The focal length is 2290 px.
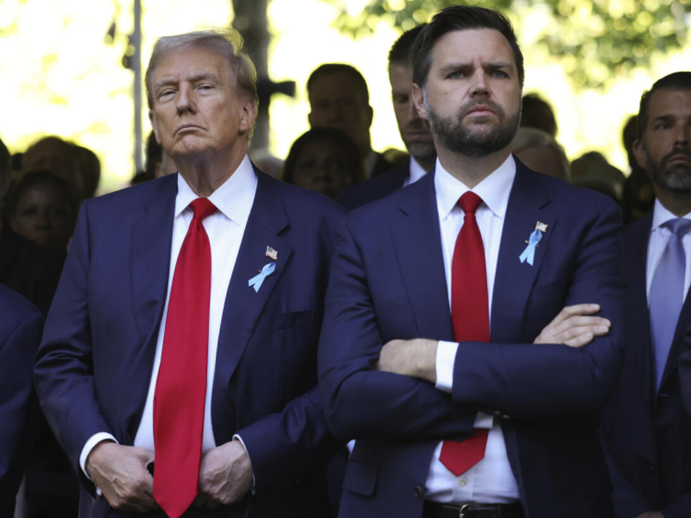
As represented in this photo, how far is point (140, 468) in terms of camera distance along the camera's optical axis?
6.83 m

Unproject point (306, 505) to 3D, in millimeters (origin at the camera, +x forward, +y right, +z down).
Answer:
(7422, -125, 801)

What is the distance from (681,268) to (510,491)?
2.72m

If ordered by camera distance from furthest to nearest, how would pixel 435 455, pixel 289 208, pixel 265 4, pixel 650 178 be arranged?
1. pixel 265 4
2. pixel 650 178
3. pixel 289 208
4. pixel 435 455

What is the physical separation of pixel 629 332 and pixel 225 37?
2057mm

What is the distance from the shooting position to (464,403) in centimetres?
635

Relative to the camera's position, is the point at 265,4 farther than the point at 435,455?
Yes

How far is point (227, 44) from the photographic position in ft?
25.6

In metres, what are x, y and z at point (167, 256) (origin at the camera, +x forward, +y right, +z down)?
(7.47, -0.58, -0.01)

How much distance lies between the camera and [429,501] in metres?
6.48

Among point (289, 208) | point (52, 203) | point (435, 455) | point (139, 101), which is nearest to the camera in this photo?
point (435, 455)

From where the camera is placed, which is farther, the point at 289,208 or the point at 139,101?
the point at 139,101

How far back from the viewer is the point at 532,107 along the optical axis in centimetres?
1512

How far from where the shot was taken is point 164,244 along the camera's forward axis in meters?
7.53

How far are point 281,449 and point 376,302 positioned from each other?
21.0 inches

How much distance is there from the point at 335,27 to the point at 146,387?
2017 cm

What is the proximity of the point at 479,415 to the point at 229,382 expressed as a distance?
3.10 ft

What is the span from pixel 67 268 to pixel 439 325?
5.26ft

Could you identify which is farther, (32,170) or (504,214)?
(32,170)

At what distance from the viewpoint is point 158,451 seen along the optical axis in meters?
6.91

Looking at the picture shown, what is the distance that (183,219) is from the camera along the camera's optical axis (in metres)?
7.71

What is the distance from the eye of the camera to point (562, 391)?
629 cm

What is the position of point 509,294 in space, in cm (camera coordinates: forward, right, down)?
(667, 48, 10)
